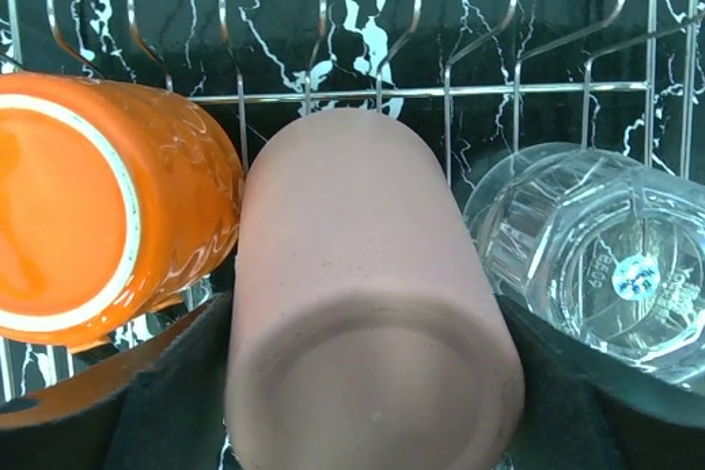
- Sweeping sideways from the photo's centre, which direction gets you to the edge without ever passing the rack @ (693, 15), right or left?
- Left
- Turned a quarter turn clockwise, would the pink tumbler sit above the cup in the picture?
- No
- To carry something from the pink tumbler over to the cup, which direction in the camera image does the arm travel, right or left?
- Left
